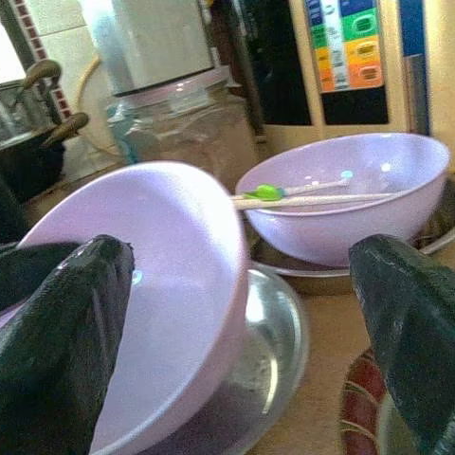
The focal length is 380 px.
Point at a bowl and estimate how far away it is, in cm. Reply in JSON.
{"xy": [408, 163], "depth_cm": 27.6}
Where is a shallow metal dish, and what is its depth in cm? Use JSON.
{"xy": [454, 213], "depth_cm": 25.1}
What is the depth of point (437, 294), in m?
0.07
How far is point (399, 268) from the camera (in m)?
0.08
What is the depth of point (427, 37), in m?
0.27
